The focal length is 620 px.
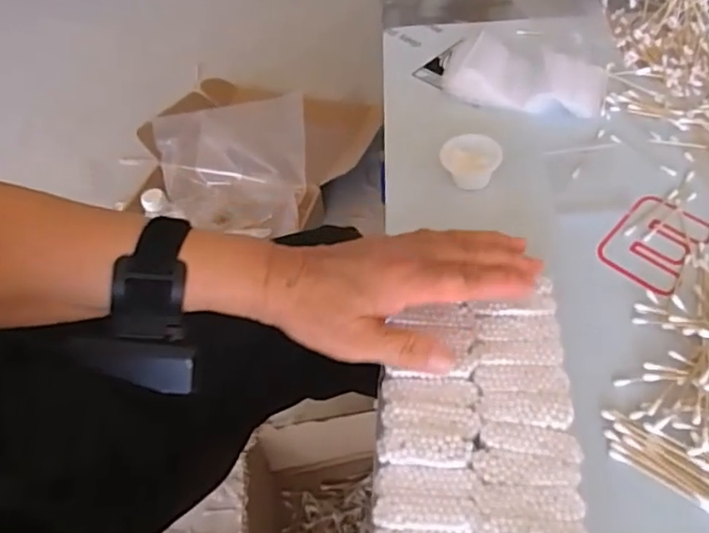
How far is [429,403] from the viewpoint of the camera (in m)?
0.359

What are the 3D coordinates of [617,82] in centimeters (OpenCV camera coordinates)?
(27.3, -19.0, 59.6)

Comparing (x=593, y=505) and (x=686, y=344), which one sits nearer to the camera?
(x=593, y=505)

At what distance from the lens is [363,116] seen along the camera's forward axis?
126.6 cm

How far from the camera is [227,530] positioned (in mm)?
851

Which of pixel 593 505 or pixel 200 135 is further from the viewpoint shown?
pixel 200 135

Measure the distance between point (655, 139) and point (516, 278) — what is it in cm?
29.7

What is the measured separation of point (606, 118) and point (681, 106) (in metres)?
0.076

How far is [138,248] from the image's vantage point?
34.2 centimetres

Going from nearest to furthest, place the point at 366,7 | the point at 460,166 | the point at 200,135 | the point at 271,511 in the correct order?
1. the point at 460,166
2. the point at 271,511
3. the point at 200,135
4. the point at 366,7

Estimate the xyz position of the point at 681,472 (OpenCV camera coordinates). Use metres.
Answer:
(0.209, 0.131, 0.383)

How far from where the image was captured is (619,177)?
0.531 metres

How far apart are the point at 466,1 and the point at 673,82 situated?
0.276 m

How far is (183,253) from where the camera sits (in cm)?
34.5

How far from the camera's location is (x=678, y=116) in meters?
0.558

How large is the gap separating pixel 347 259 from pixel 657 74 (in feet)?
1.460

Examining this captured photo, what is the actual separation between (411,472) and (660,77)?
485mm

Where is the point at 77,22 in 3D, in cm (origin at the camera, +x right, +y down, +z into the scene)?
(-82.1, -74.1, 191.8)

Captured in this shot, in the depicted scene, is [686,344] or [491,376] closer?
[491,376]

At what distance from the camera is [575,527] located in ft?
1.026

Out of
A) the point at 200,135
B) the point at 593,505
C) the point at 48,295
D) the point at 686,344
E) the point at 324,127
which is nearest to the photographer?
the point at 48,295

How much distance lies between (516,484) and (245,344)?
0.287m

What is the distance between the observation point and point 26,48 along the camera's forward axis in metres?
1.835
